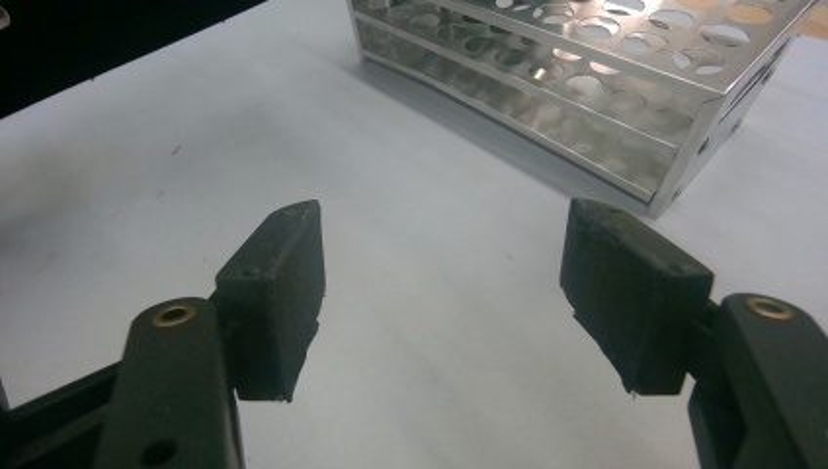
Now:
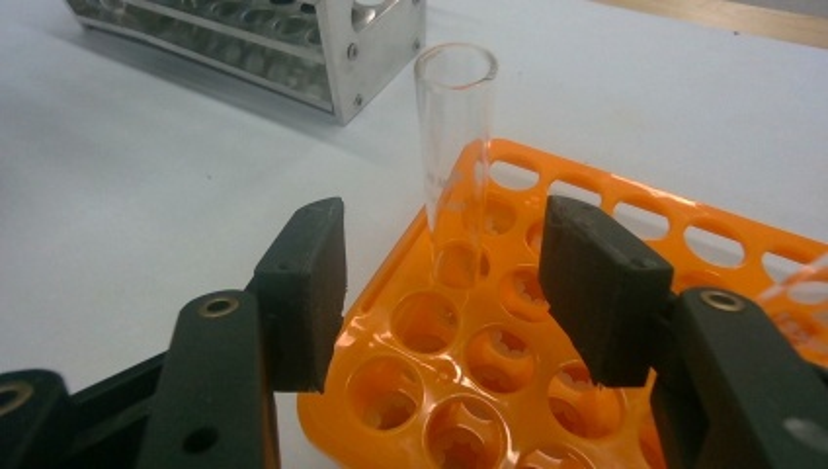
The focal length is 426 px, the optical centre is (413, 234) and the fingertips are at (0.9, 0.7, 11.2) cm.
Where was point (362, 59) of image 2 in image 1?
[704, 151]
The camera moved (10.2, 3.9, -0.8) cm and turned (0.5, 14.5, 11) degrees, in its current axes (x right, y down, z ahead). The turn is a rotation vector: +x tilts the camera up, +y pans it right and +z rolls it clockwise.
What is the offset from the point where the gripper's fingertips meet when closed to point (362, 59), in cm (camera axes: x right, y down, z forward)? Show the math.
Same point in image 1: (704, 151)
Lens distortion: small
Without the rotation = (704, 151) rotated by (-0.5, -14.5, -11) degrees = (550, 126)
Shift in x = 550 - 362 = 188 px
Pixels from centre = 550 - 413 = 137 px
Depth = (focal length * move right - pixels from centre * move ahead) / shift = (426 * 10.2 - 137 * (-0.8)) / 188 = (4345.2 - (-109.6)) / 188 = 4454.8 / 188 = 23.7 cm
Right of the camera = (x - centre x) * depth / focal length = (362 - 413) * 23.7 / 426 = -2.8 cm
Down from the camera = (y - centre y) * depth / focal length = (59 - 234) * 23.7 / 426 = -9.7 cm
Offset = (right, down, depth) - fingertips = (-2.8, -9.7, 23.7) - (0.9, 0.7, 11.2) = (-3.7, -10.4, 12.5) cm
Is that point where the fingertips would close? no
